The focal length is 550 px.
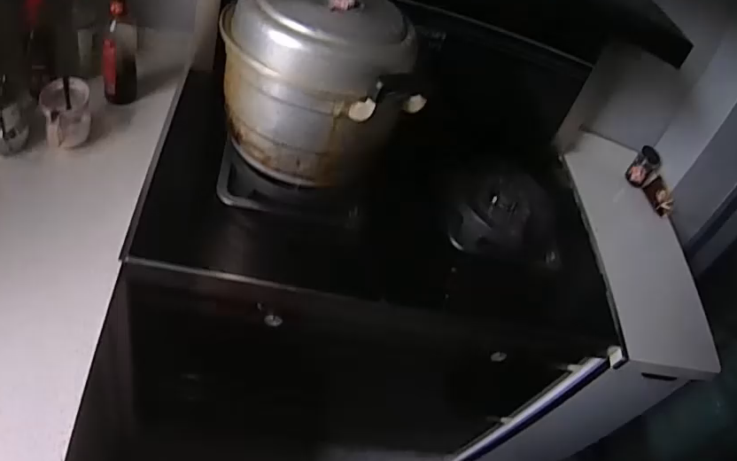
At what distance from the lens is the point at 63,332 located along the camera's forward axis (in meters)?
0.631

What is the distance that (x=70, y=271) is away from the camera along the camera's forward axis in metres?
0.693

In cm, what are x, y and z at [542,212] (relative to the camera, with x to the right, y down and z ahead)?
(35.8, -3.9, 107.4)

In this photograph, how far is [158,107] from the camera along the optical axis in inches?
37.70

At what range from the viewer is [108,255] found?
2.403 ft

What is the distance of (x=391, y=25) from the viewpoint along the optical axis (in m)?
0.752

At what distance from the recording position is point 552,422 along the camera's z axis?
51.15 inches

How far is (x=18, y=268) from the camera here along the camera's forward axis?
0.668 metres

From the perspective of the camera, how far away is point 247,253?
3.231ft

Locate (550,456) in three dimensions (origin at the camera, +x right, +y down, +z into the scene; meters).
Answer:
(0.538, 0.596, 1.365)

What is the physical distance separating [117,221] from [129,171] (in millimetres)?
108

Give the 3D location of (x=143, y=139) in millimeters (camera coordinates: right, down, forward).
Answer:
(-388, -164, 889)

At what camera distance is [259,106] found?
29.33 inches

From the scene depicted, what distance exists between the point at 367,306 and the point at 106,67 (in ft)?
2.298
